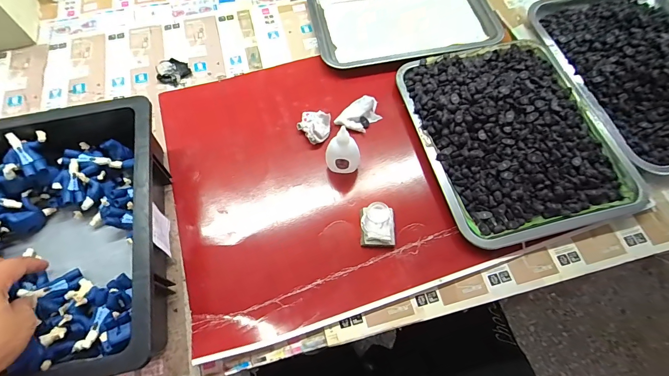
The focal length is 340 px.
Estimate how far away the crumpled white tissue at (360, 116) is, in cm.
51.6
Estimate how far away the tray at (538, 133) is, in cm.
49.8
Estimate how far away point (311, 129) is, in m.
0.491
